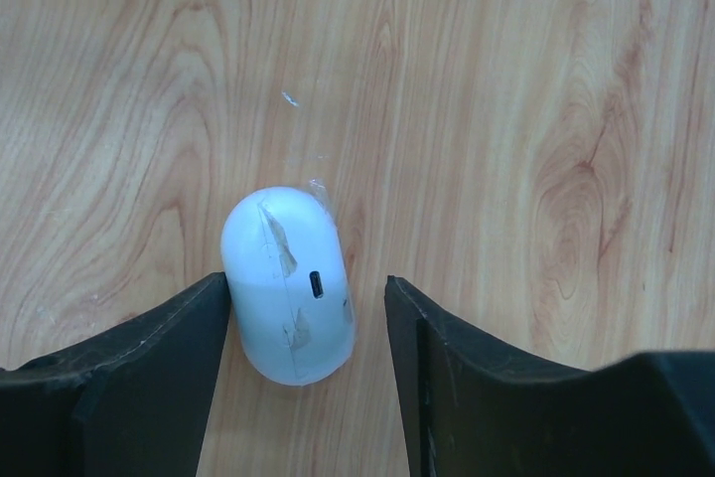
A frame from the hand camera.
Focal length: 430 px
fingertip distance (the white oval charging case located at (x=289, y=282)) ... 2 centimetres
